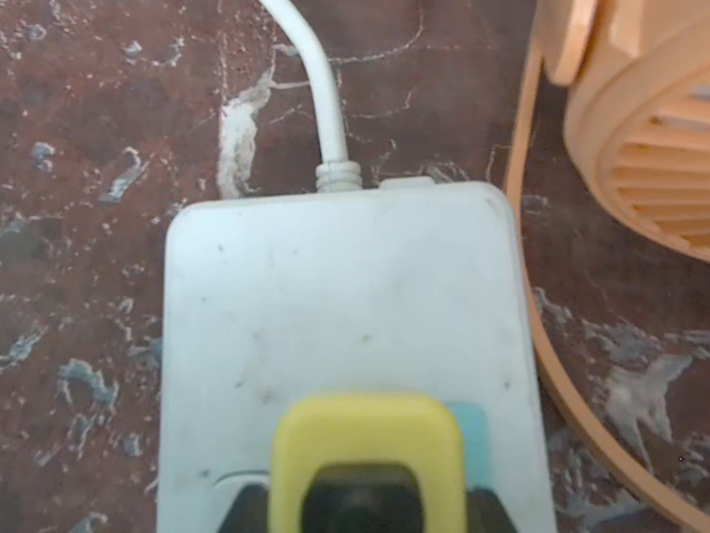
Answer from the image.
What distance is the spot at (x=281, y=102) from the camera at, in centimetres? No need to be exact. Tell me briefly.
From where the picture was taken, the spot at (x=281, y=102) is about 18 centimetres away.
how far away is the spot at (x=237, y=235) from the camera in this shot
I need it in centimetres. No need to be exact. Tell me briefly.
Looking through the camera, the spot at (x=237, y=235) is about 14 centimetres away.
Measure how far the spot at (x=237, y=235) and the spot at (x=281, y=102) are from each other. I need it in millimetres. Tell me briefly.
Going straight from the spot at (x=237, y=235) to the spot at (x=281, y=102) covers 54 millimetres.
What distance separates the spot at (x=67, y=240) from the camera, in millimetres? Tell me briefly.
Relative to the camera, the spot at (x=67, y=240) sits at a depth of 175 millimetres.
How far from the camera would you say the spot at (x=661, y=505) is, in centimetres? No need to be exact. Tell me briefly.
The range from the camera to the spot at (x=661, y=505) is 15 centimetres.
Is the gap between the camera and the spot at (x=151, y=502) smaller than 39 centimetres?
Yes
